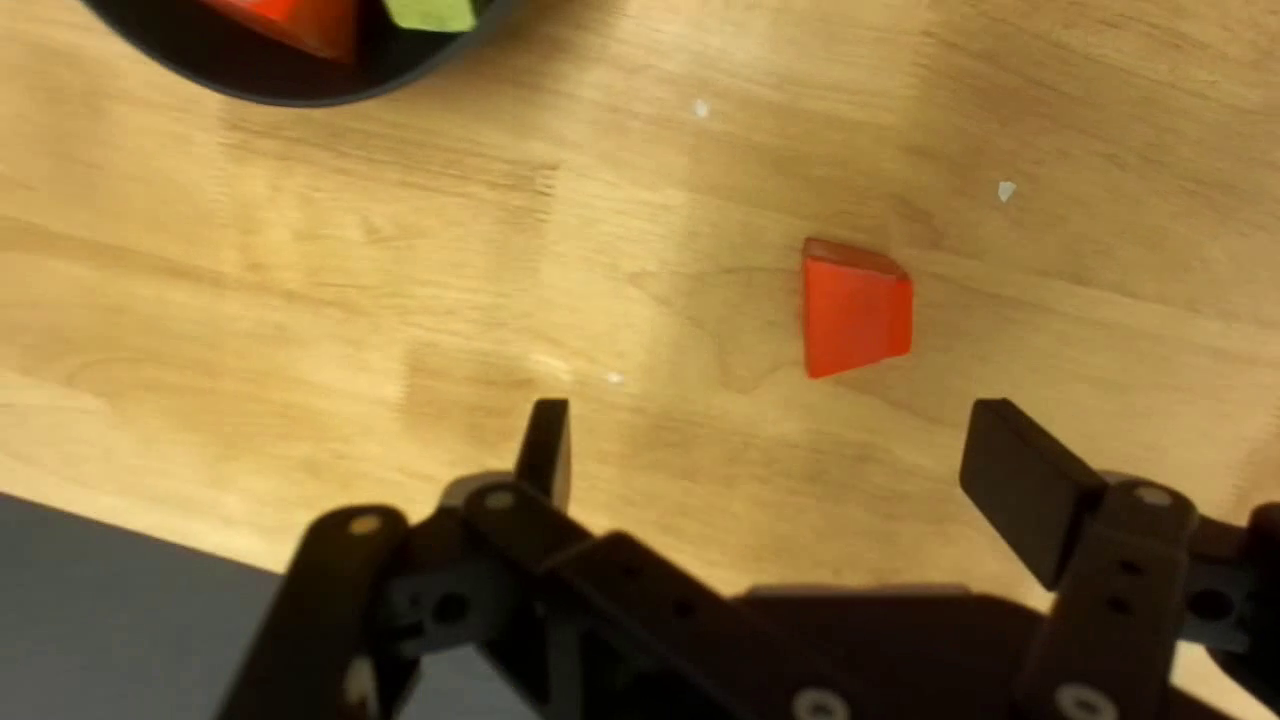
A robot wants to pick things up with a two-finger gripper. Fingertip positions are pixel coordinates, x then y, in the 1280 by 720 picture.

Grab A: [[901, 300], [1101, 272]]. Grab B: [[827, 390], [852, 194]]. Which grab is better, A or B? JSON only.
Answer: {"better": "B", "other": "finger_hits_object"}

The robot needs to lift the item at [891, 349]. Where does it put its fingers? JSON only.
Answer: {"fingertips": [[763, 325], [935, 264]]}

